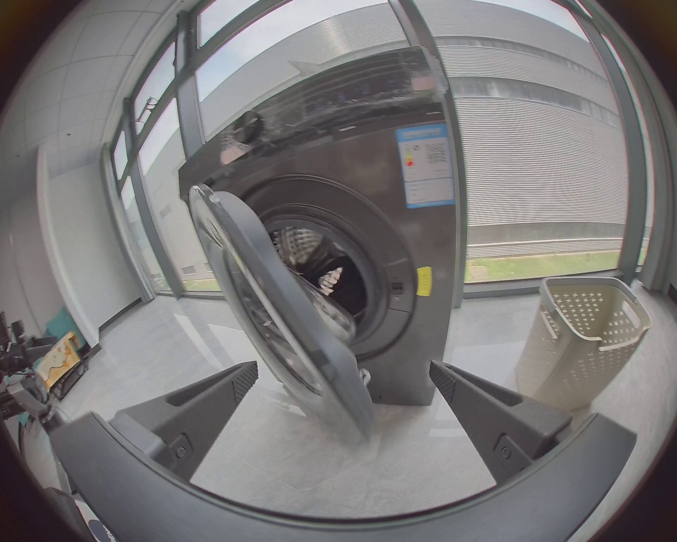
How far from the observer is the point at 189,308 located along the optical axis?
1586mm

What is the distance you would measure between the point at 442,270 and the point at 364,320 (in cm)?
18.4

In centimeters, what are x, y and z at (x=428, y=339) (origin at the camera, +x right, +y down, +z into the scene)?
(18.1, 14.0, 33.7)

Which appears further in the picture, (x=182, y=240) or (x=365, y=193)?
(x=182, y=240)

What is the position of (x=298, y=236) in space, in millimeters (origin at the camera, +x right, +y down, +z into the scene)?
(-76, -65, 338)

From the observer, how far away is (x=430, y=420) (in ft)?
1.400

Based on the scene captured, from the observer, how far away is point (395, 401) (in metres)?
0.486

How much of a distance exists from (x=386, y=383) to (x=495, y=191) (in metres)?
0.907

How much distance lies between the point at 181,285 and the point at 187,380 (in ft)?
5.846

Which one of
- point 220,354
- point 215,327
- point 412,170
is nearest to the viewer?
point 412,170

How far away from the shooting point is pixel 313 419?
1.695 feet

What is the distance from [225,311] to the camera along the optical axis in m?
1.366

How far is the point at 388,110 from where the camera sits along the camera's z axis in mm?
186

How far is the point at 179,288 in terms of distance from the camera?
1.921m

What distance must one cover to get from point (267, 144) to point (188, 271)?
2.252 m

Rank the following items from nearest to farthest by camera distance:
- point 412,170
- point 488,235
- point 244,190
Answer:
1. point 412,170
2. point 244,190
3. point 488,235

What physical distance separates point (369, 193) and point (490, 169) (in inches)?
30.96

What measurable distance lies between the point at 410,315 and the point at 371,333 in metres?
0.099

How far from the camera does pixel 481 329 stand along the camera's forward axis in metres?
0.672

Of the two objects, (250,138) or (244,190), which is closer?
(250,138)

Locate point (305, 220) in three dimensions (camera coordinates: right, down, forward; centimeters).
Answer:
(-5.8, -8.7, 30.6)

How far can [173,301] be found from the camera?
1928 mm

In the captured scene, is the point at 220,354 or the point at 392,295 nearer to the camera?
the point at 392,295
